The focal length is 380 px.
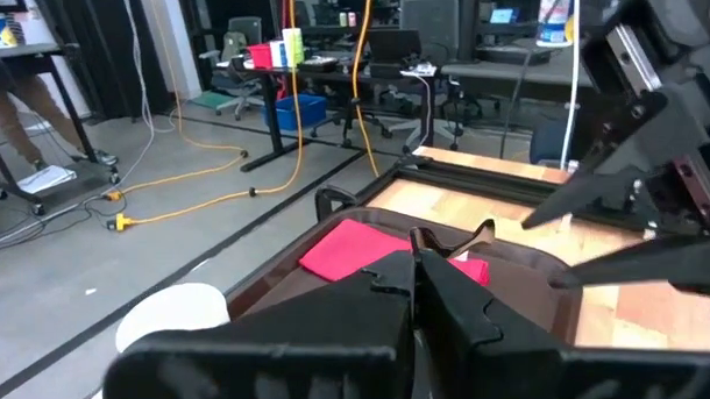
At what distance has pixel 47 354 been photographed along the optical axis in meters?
1.57

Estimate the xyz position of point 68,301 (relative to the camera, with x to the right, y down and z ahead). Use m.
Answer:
(-1.399, 0.500, 1.849)

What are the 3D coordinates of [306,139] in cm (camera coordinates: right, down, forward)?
(-46.9, -58.7, 368.1)

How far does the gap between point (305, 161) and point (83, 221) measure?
64.16 inches

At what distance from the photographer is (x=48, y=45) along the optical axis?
2.57 metres

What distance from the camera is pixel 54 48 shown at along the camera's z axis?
2.59 m

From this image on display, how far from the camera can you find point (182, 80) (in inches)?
195.92

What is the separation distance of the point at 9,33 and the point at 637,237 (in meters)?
3.56

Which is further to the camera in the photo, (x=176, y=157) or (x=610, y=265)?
(x=176, y=157)

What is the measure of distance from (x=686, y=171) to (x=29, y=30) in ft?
12.56

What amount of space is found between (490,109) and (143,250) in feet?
9.89

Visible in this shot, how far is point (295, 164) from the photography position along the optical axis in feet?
10.37

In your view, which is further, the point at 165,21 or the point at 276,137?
the point at 165,21

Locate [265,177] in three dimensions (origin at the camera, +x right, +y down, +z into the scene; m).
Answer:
(-0.701, -0.174, 2.989)

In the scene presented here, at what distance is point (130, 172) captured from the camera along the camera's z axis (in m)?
3.24

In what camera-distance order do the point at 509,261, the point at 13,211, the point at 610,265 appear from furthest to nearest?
1. the point at 13,211
2. the point at 509,261
3. the point at 610,265

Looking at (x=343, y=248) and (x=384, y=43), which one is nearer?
(x=343, y=248)

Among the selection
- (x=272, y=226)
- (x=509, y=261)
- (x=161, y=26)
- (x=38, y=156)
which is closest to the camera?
(x=509, y=261)

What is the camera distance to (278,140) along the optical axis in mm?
3358

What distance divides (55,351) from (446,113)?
316.4 centimetres

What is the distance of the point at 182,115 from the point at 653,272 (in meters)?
5.28

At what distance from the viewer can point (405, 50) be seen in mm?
2153

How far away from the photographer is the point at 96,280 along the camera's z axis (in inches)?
77.70
